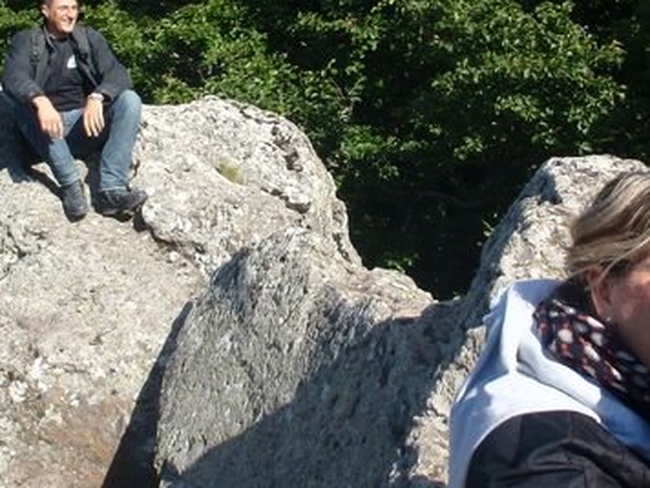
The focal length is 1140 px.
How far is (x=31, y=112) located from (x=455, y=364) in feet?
15.7

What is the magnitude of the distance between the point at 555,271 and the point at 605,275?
2275 mm

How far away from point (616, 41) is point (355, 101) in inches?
152

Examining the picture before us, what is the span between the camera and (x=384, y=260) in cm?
1531

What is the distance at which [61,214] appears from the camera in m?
8.01

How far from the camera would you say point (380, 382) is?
14.2 feet

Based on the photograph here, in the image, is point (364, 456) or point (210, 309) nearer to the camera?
point (364, 456)

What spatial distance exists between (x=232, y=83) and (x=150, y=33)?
74.1 inches

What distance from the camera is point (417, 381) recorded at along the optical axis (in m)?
4.08

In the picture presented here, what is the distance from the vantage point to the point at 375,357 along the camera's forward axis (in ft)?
14.7

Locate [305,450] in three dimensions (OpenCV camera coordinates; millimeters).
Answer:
(-77, 802, 4558)

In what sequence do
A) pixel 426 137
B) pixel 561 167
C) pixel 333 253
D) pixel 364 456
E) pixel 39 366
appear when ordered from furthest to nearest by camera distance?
pixel 426 137 → pixel 39 366 → pixel 333 253 → pixel 561 167 → pixel 364 456

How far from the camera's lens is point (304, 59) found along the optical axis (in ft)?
55.5

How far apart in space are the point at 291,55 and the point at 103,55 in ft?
31.0

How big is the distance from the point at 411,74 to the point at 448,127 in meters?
2.12

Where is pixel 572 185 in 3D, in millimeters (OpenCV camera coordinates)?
(1030, -246, 4755)

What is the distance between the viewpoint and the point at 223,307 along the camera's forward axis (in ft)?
19.6

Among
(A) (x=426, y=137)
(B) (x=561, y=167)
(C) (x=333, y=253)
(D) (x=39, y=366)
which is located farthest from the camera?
(A) (x=426, y=137)

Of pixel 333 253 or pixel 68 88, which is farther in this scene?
pixel 68 88

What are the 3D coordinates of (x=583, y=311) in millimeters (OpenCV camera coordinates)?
(488, 125, 2182)

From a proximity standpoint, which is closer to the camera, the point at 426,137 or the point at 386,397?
the point at 386,397

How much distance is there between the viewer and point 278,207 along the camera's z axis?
27.7 ft

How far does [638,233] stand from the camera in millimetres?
2145
